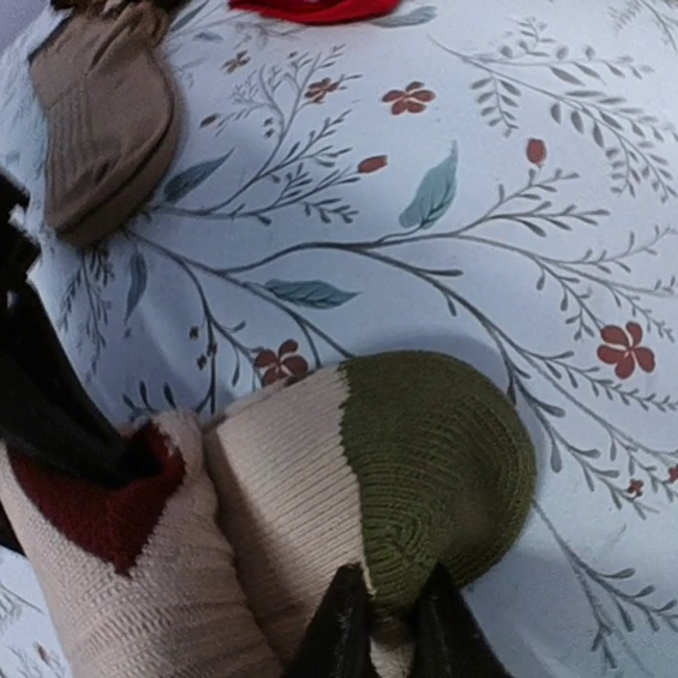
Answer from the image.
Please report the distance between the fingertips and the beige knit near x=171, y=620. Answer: The beige knit near x=171, y=620 is 4.6 centimetres away.
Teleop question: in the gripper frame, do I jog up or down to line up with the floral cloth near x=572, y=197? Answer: You'd move up.
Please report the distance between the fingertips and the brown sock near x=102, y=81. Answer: The brown sock near x=102, y=81 is 27.5 centimetres away.
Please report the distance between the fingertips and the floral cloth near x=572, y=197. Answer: The floral cloth near x=572, y=197 is 10.5 centimetres away.
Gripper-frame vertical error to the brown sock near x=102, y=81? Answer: You'd move 12.5 centimetres up.
